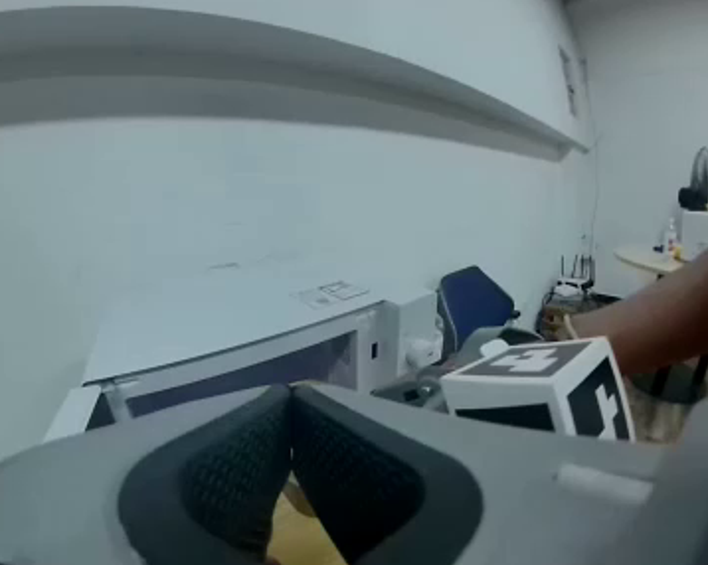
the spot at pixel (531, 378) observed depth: 123 millimeters
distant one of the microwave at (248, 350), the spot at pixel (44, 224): The spot at pixel (44, 224)
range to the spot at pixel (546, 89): 1551 millimeters
